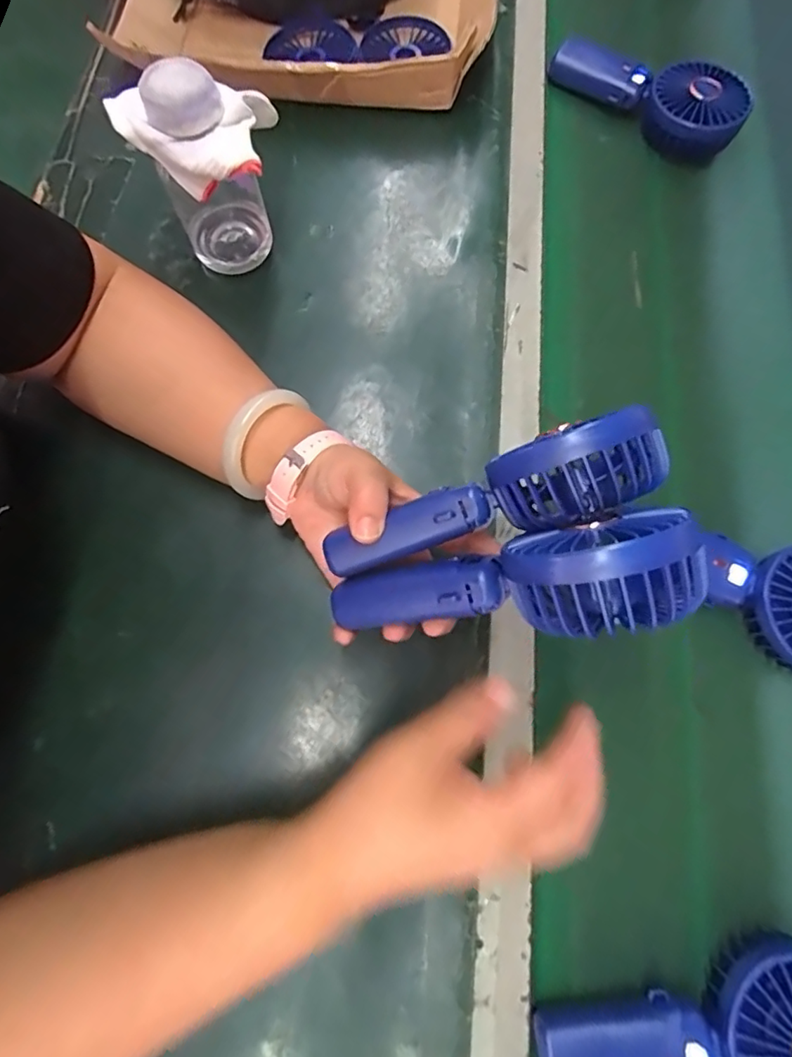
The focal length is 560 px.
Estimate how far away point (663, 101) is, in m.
0.510
